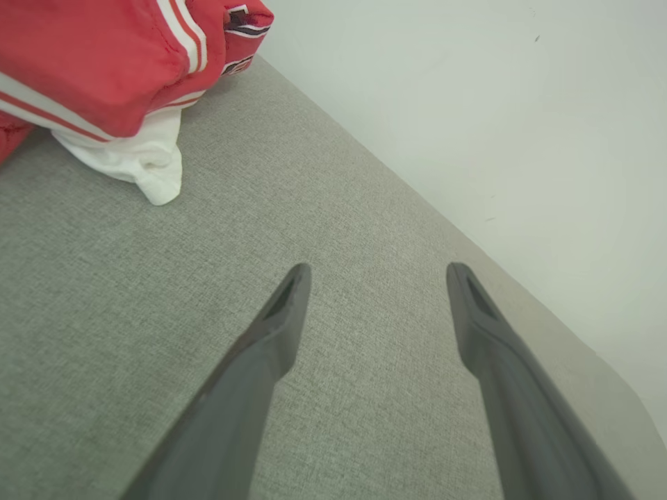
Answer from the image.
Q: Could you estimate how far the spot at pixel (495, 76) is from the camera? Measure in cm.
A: About 50.5 cm.
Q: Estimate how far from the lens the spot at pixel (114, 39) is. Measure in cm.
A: It's roughly 16.7 cm from the lens.
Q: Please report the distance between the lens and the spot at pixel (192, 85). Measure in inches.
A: Maybe 8.0 in.
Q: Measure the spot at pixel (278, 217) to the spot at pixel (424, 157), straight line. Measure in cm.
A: It comes to 43.9 cm.
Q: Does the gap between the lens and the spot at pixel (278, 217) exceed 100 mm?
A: yes
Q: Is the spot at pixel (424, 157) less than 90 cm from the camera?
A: yes
